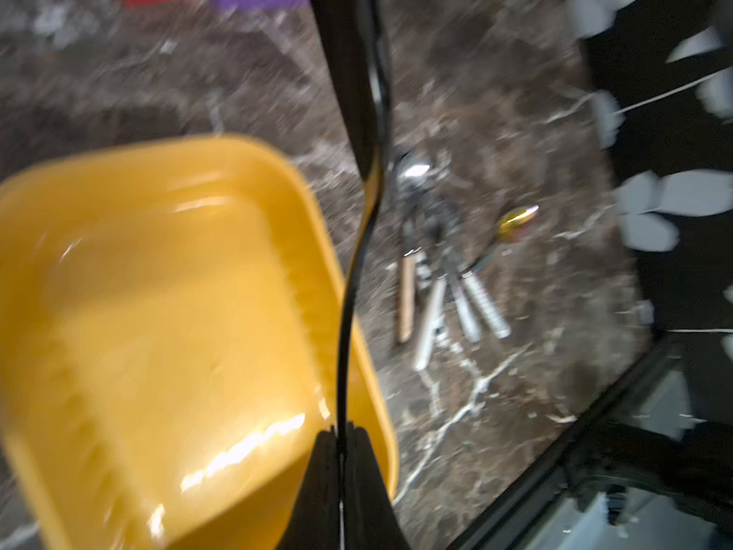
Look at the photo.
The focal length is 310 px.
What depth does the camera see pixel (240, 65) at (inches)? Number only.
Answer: 9.2
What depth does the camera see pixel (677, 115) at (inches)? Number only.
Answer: 20.9
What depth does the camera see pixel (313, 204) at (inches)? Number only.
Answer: 7.5
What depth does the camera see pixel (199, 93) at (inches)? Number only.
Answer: 8.5
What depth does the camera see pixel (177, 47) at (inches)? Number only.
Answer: 8.2
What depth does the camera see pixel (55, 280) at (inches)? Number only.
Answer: 6.3
